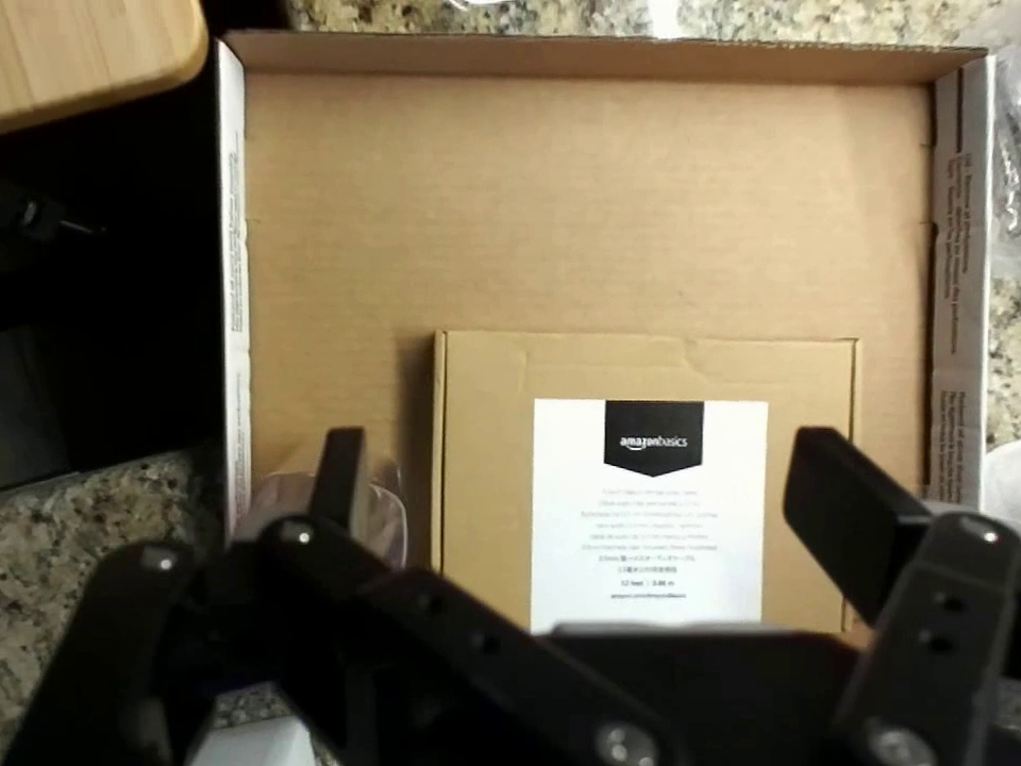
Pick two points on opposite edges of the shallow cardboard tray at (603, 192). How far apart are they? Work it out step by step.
Real size ≈ 40.6 cm
Edges: (225, 295), (985, 310)
Apparent size = √((985 - 225)² + (310 - 295)²) = 760 px
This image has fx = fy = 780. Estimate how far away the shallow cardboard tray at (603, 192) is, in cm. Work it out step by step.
Depth = focal length × real size / apparent size = 780 × 40.6 / 760 = 41.7 cm
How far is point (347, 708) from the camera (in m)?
0.100
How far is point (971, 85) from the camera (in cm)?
42.1
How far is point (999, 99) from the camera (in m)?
0.439
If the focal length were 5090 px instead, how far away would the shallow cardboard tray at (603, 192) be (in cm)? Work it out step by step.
Depth = focal length × real size / apparent size = 5090 × 40.6 / 760 = 271.9 cm
